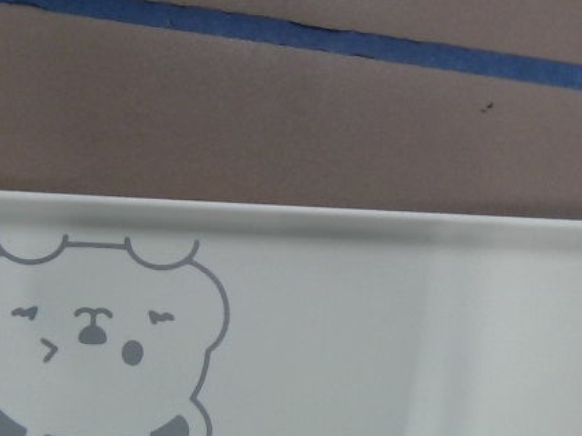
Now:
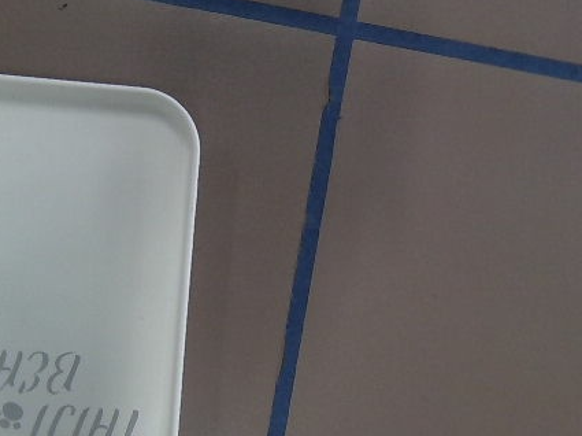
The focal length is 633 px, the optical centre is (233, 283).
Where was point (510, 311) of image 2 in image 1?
out of view
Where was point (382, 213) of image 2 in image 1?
out of view
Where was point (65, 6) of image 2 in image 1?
[488, 106]
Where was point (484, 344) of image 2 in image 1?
out of view
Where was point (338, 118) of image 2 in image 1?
out of view
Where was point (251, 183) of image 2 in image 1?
out of view
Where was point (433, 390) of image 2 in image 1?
out of view
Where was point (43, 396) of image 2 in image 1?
out of view
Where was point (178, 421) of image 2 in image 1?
out of view
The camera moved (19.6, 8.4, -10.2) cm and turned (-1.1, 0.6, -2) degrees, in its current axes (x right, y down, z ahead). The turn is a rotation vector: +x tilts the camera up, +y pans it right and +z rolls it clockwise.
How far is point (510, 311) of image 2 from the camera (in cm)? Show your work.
Same point in image 1: out of view, so can't triangulate
Depth: about 37.3 cm
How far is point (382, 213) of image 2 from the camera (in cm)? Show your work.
Same point in image 1: out of view, so can't triangulate
Depth: about 36.8 cm
